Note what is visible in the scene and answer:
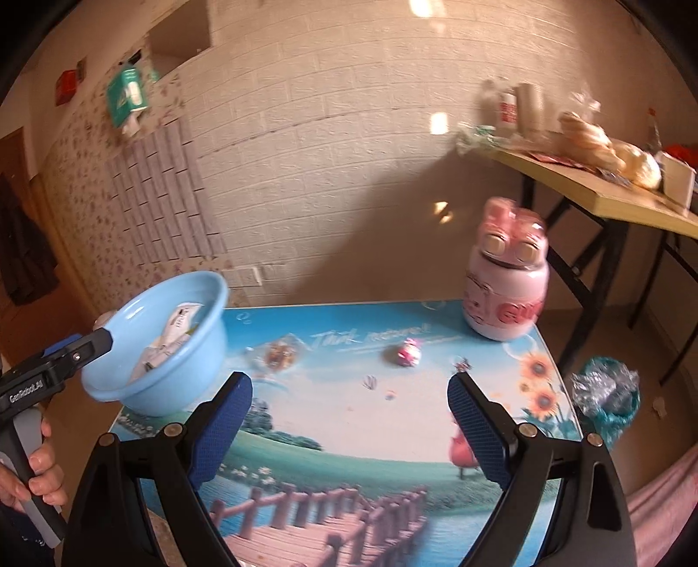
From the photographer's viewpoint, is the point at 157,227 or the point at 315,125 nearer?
the point at 315,125

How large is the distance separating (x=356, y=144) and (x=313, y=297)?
0.61 metres

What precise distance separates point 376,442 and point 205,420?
189mm

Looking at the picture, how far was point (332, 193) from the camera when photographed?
799mm

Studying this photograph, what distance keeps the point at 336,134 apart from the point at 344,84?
164 mm

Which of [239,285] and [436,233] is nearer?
[436,233]

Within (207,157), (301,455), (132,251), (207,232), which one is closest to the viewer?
(301,455)

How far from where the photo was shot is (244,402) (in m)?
0.10

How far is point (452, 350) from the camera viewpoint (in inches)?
11.79

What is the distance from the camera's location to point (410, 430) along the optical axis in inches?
8.91

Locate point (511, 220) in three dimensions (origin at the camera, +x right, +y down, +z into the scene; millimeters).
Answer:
(167, -82, 231)

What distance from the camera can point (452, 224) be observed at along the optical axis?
0.80 m

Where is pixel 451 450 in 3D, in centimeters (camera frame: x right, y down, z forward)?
(9.2, 13.6, 20.0)

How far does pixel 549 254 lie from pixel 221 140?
1041 millimetres

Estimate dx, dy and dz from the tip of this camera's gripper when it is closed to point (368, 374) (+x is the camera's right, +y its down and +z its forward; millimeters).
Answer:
(20, 48, 162)

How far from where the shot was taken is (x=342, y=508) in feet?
0.56

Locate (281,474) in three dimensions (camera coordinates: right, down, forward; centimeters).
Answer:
(-6.3, 16.2, 20.2)

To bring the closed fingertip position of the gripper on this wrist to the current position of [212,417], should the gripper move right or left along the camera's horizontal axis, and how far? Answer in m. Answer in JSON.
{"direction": "left", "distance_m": 0.048}

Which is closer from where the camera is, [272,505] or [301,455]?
[272,505]

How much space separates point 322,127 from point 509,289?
702mm

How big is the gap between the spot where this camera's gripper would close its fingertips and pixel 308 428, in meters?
0.15

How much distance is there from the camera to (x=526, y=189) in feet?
1.90

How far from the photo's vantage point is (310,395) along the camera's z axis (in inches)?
10.92

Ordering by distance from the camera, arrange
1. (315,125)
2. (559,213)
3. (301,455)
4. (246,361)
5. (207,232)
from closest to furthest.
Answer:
(301,455) < (246,361) < (559,213) < (315,125) < (207,232)

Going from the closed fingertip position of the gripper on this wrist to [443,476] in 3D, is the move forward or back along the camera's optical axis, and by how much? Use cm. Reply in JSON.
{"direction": "forward", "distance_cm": 5.2}

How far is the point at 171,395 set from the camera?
0.23m

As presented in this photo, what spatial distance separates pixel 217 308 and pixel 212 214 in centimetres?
79.8
